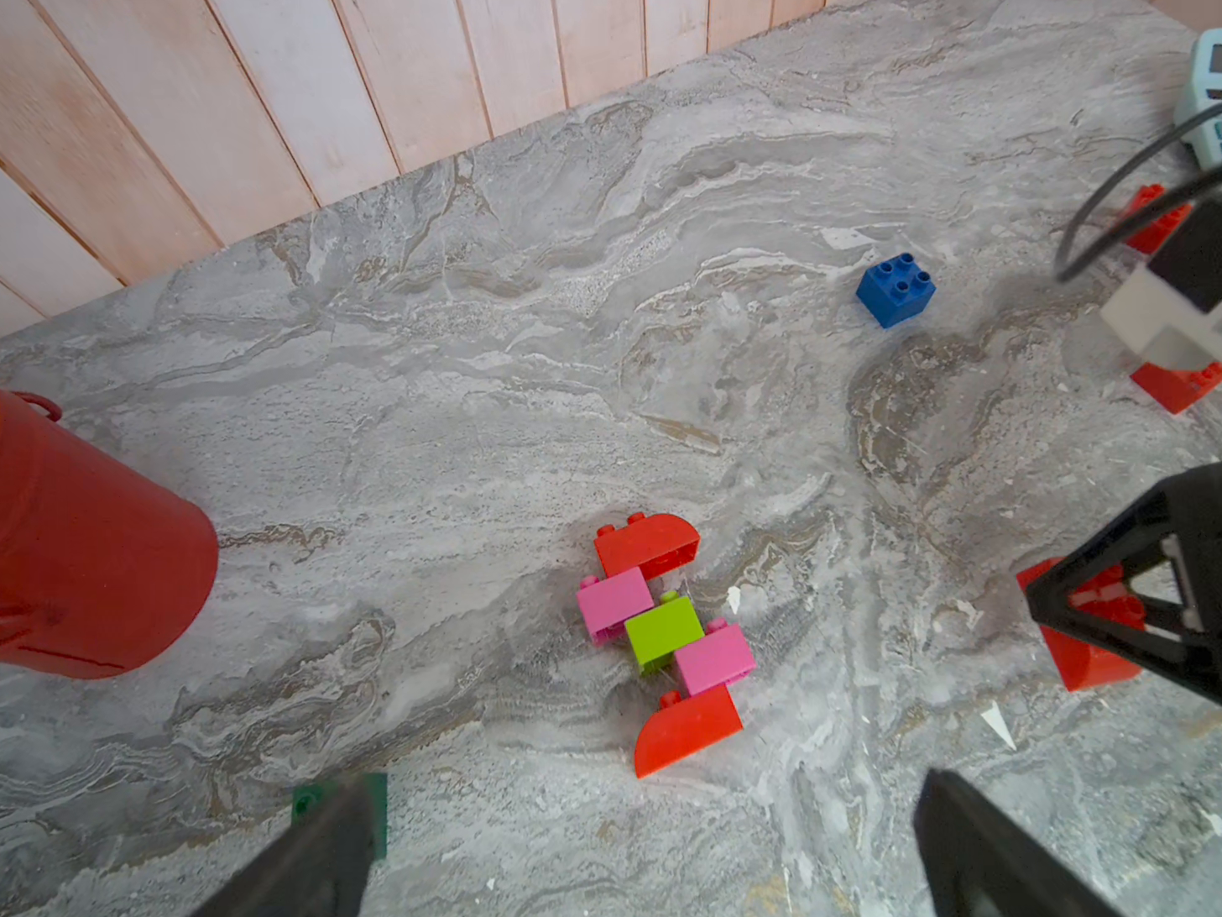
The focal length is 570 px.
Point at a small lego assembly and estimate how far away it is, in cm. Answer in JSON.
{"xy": [660, 643], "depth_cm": 24.8}
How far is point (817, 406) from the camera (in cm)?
33.5
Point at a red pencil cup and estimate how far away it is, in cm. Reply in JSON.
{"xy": [30, 531], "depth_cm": 20.9}
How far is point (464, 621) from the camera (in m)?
0.283
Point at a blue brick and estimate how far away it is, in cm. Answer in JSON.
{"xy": [896, 291], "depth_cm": 34.1}
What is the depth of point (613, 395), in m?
0.338
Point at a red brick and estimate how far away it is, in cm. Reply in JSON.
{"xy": [1095, 656], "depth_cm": 21.1}
